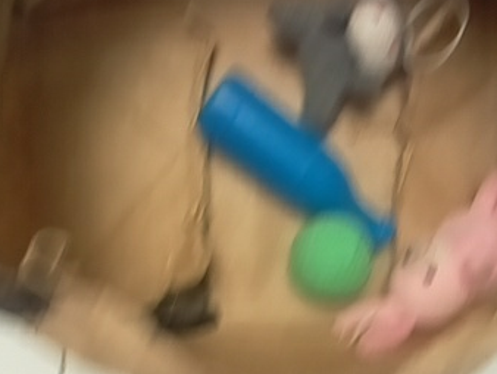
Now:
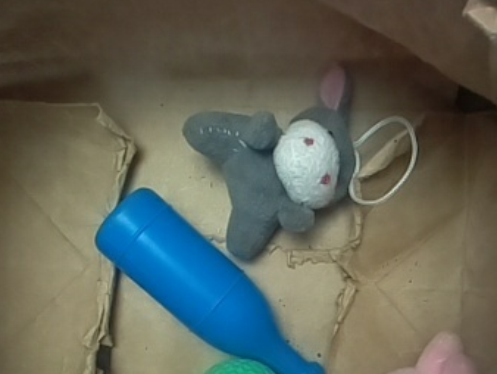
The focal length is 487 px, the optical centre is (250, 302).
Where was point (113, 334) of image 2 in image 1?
[209, 214]
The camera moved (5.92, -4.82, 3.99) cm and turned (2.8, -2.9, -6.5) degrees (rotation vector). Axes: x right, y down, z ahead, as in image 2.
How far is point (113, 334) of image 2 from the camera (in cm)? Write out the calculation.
Match in image 1: (209, 214)
Lens distortion: small
With the camera's turn undone = (209, 214) rotated by (-2.8, 2.9, 6.5) degrees = (243, 236)
Shift in x = 243 - 113 = 130 px
Pixels from centre = 243 - 250 = -7 px
Depth = (focal length * move right - pixels from centre * move ahead) / shift = (487 * 5.92 - (-7) * 3.99) / 130 = (2883.04 - (-27.93)) / 130 = 2910.97 / 130 = 22.4 cm
